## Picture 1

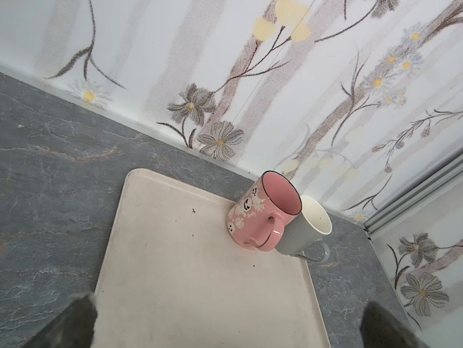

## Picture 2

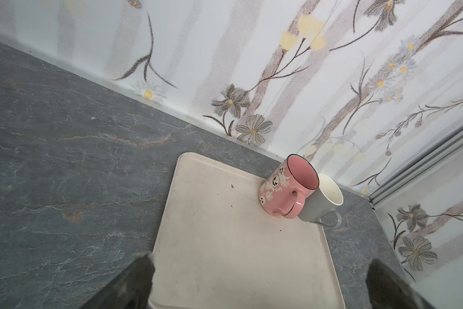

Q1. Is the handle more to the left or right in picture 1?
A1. right

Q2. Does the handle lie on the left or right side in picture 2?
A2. right

